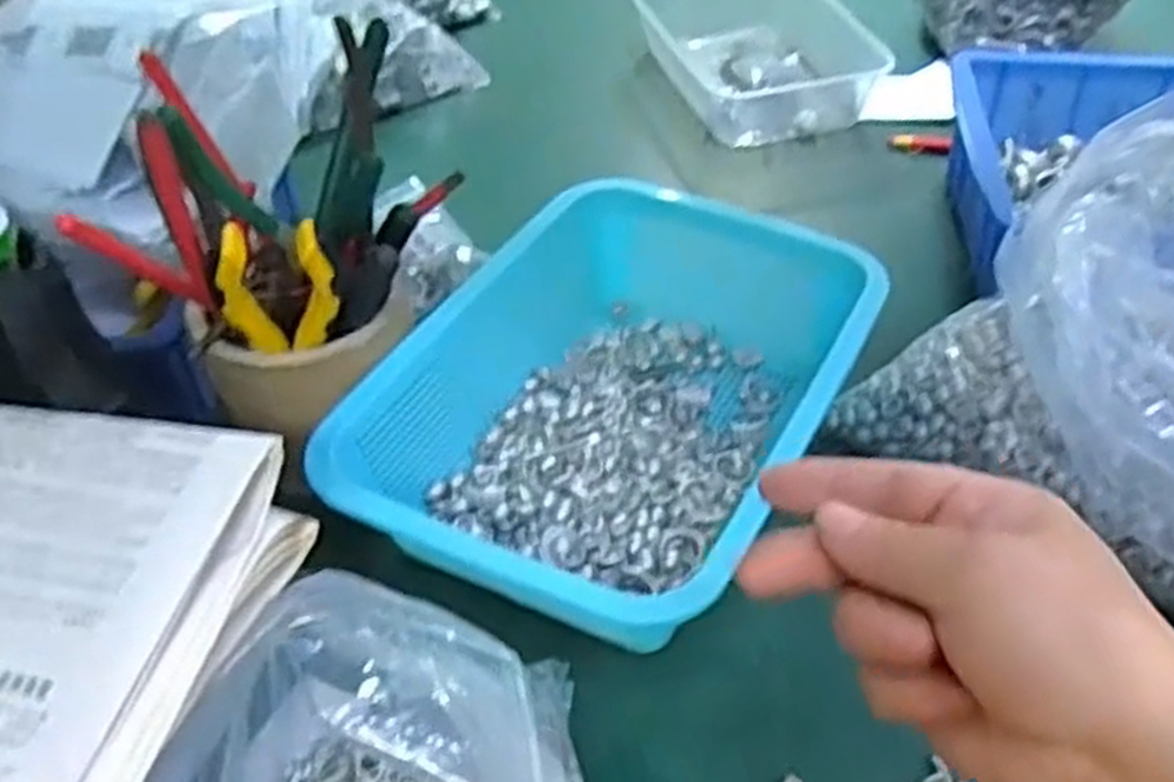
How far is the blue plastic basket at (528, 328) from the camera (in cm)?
50.9
